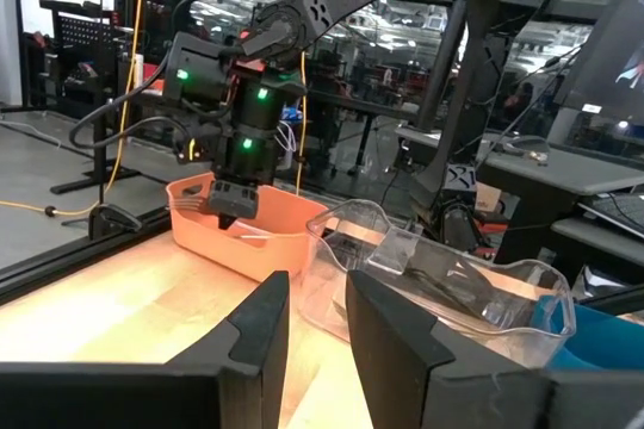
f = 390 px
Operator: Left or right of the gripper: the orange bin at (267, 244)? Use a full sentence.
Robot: For alignment with the orange bin, the direction of travel is left.
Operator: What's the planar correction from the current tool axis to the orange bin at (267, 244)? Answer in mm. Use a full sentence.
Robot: Aligning the claw with the orange bin at (267, 244) in the gripper's own frame takes 25 millimetres to the left and 128 millimetres down.
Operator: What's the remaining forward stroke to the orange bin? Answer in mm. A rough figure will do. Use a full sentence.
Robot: Ignoring sideways offset, the orange bin is ahead of the fingertips along the gripper's axis by 317 millimetres.
